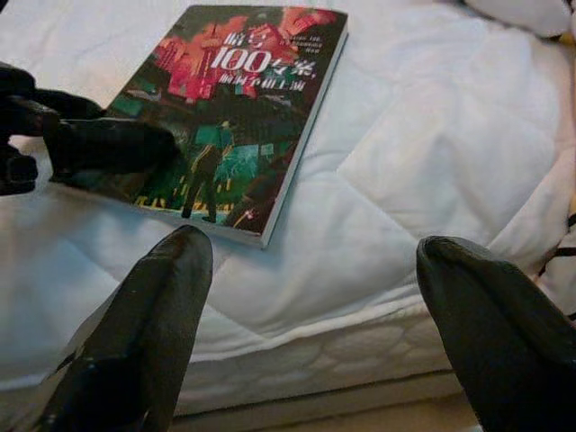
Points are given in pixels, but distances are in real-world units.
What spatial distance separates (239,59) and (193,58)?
0.037 metres

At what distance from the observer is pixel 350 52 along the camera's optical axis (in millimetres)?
294

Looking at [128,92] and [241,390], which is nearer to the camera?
[128,92]

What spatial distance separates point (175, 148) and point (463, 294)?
21.0cm

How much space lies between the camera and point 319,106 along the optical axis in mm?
266

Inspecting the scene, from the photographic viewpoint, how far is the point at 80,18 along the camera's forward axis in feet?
1.092

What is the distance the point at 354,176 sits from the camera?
246 millimetres

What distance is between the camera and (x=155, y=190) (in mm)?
231

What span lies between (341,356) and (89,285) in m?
0.216

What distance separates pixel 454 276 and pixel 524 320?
0.020m

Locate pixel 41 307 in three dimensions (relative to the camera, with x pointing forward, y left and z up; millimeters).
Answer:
(226, 154, -57)

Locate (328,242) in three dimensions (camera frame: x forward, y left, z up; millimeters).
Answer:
(240, -26, -18)

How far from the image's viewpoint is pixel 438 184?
0.813 feet

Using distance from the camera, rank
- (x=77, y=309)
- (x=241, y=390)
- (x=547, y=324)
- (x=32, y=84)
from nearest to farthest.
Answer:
(x=547, y=324)
(x=32, y=84)
(x=77, y=309)
(x=241, y=390)

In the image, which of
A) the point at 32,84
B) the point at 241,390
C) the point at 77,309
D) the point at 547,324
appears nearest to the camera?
the point at 547,324

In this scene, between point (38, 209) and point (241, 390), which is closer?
point (38, 209)

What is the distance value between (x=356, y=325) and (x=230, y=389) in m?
0.151

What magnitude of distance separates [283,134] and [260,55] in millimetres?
82

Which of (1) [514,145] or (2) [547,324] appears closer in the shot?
(2) [547,324]

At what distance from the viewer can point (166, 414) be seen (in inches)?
2.69

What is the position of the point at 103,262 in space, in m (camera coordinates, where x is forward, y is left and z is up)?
(0.231, 0.118, -0.030)

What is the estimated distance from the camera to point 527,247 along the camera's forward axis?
26.3 centimetres

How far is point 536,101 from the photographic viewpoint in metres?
0.260
